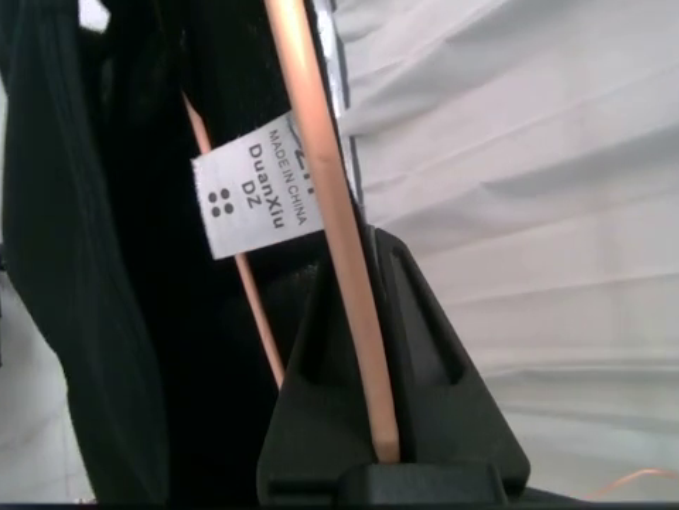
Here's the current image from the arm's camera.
(1) Of the spot at <495, 376> and the spot at <672, 251>, which one is farther from the camera? Tell me briefly.
Solution: My answer is the spot at <495, 376>.
(2) Of the spot at <519, 330> and the spot at <395, 41>, which one is farther from the camera? Tell me briefly.
Solution: My answer is the spot at <395, 41>.
(3) Of the spot at <672, 261> and the spot at <474, 169>, which one is farther from the camera? Tell me briefly.
Solution: My answer is the spot at <474, 169>.
(4) I'm wondering how far the spot at <672, 261> is from the spot at <495, 376>. Tell me briefly.
Solution: roughly 47.9 cm
(5) I'd like to know the distance between the spot at <395, 41> and the spot at <519, 330>. Tell me briefly.
Solution: That's roughly 93.4 cm.
